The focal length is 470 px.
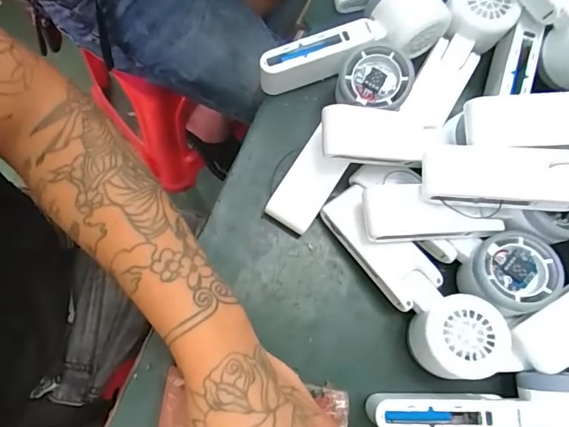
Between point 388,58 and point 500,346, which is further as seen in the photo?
point 388,58

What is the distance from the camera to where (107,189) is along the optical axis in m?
0.317

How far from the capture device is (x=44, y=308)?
1.412ft

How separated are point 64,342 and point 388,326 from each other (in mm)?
348

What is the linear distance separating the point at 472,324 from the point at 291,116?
22.3 centimetres

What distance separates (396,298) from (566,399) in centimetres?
12.7

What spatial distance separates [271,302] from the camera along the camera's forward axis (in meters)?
0.387

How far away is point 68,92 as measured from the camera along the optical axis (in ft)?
1.083

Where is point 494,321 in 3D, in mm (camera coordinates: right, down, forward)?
(147, 76, 349)

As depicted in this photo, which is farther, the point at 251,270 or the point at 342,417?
the point at 251,270

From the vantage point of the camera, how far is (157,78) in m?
0.652

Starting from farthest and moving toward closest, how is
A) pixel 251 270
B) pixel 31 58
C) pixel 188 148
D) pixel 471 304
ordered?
pixel 188 148 → pixel 251 270 → pixel 471 304 → pixel 31 58

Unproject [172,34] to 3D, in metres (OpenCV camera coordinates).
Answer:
(-0.150, -0.240, 0.610)

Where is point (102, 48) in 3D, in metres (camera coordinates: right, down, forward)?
(-0.255, -0.231, 0.630)

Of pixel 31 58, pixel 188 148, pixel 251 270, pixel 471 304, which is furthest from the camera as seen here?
pixel 188 148

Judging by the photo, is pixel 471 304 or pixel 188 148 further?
pixel 188 148

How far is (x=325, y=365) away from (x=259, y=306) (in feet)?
0.228

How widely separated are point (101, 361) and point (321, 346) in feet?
0.932

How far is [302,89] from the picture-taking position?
0.435 meters

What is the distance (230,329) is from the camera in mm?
306

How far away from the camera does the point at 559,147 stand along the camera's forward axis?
1.154 feet

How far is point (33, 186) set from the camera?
330mm

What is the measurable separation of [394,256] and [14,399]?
36.3 centimetres
